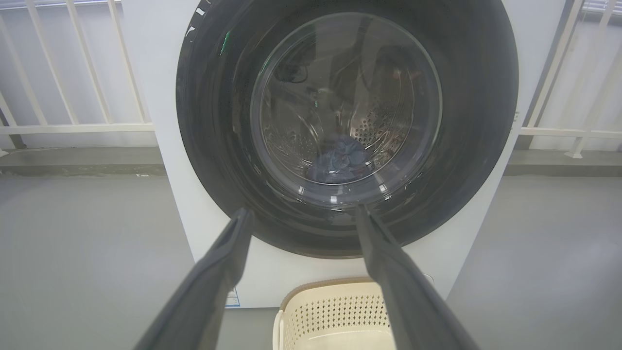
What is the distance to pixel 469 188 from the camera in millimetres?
391

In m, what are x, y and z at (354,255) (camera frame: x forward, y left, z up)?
(0.453, -0.081, -0.132)

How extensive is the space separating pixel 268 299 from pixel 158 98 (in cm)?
46.6

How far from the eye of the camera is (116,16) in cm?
87.3

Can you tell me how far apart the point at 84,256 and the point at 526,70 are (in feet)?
3.938

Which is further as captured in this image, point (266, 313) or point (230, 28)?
point (266, 313)

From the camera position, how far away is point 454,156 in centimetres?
37.7

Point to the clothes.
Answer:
[340, 163]

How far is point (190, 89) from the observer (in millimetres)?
302

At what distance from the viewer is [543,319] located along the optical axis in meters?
0.568

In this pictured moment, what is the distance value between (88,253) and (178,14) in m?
0.851

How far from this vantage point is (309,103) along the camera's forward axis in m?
0.389

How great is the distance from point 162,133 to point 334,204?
311 millimetres

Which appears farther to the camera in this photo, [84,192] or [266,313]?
[84,192]

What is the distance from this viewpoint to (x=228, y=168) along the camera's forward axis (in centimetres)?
37.2

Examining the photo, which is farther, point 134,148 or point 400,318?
point 134,148

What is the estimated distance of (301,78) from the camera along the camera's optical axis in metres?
0.362

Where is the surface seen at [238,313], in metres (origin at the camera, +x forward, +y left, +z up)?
(0.584, 0.181, -0.315)
